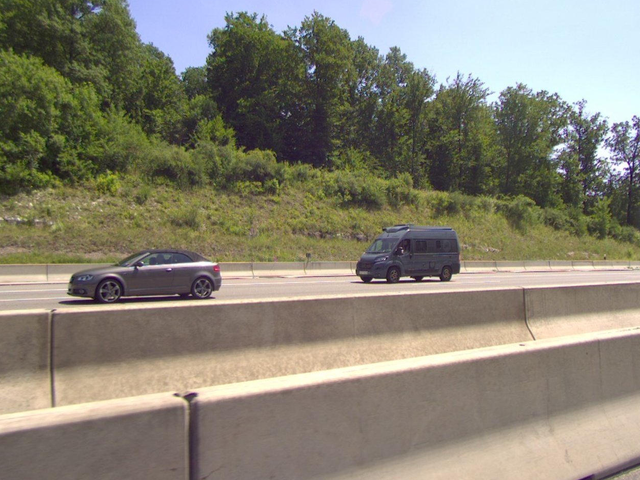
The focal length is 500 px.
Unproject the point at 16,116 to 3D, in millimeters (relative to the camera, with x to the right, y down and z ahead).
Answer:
(-20177, -7906, 32071)

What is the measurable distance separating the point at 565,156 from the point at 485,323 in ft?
273

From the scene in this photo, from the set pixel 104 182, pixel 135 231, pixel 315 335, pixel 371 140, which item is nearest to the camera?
pixel 315 335

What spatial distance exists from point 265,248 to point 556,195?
202ft

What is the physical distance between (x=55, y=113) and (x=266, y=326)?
34.0 metres

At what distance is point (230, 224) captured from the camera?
34369 millimetres

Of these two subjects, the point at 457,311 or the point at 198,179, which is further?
the point at 198,179

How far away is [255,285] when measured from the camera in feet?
50.1

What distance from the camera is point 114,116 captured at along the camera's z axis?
117ft

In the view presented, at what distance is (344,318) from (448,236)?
21.0 metres

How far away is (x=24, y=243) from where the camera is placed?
2538 centimetres

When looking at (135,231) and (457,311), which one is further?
(135,231)

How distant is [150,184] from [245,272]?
22.8 m

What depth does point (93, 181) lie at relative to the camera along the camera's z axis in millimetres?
32471

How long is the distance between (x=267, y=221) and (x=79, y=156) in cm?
1365

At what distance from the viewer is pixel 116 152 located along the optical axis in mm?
34838

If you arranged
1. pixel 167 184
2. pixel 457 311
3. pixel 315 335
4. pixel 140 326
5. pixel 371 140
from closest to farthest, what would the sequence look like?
pixel 140 326 < pixel 315 335 < pixel 457 311 < pixel 167 184 < pixel 371 140

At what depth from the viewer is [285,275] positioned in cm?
2671

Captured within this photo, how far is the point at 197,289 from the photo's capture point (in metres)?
14.3

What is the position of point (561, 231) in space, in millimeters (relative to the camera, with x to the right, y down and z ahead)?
(26601, -911, 57997)

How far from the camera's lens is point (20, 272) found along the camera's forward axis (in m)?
21.2

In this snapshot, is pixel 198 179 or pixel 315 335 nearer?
pixel 315 335

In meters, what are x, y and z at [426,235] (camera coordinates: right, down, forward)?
(5.07, -0.23, 24.76)
